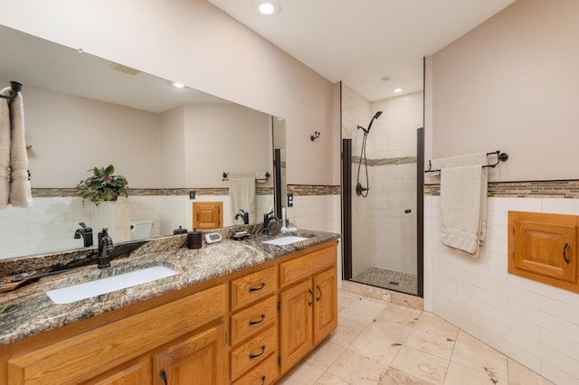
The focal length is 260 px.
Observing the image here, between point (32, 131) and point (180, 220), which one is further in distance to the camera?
point (180, 220)

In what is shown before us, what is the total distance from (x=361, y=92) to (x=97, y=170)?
3171mm

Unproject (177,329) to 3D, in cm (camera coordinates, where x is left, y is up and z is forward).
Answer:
(46, -57, 108)

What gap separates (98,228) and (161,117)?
76cm

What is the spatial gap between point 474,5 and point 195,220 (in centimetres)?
255

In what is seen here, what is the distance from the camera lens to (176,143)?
1.75 m

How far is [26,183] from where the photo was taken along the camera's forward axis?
1.06 m

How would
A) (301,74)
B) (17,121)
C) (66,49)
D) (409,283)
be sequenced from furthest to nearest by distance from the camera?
(409,283) → (301,74) → (66,49) → (17,121)

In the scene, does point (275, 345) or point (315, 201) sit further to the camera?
point (315, 201)

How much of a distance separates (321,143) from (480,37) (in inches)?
64.6

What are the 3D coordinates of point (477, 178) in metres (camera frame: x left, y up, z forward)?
(-1.50, 0.11, 2.08)

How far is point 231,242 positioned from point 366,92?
2.81 metres

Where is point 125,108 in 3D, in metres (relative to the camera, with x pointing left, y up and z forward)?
(0.96, 0.49, 1.53)

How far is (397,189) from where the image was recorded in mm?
3613

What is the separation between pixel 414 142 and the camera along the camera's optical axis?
3463 millimetres

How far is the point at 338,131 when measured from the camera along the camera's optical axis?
3.19m

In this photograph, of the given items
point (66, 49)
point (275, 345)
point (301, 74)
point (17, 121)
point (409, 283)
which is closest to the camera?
point (17, 121)

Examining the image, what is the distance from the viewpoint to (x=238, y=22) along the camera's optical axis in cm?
205

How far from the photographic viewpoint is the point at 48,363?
772mm

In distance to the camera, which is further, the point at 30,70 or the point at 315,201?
the point at 315,201

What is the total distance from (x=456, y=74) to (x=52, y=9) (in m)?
2.84

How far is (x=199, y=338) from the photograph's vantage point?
1155mm

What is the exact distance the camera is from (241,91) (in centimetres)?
208
